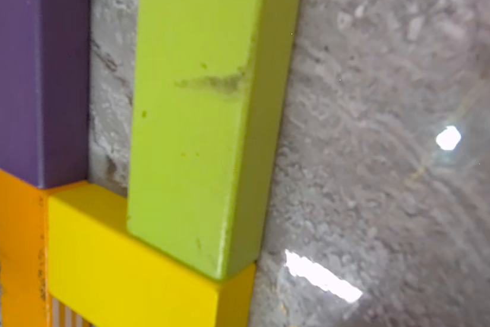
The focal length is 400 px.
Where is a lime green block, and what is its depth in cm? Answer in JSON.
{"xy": [217, 16], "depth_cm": 7.4}
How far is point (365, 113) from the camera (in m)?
0.079
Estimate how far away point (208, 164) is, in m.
0.081
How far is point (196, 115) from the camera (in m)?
0.080
